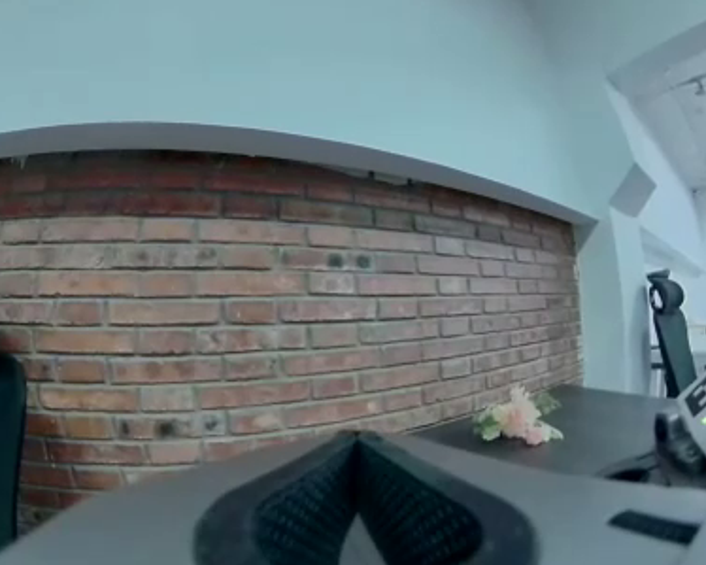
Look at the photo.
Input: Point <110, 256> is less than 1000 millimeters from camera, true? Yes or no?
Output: Yes.
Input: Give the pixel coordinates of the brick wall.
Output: <229, 303>
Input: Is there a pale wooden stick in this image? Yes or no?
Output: No.
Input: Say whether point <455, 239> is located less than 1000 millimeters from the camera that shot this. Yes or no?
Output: Yes.
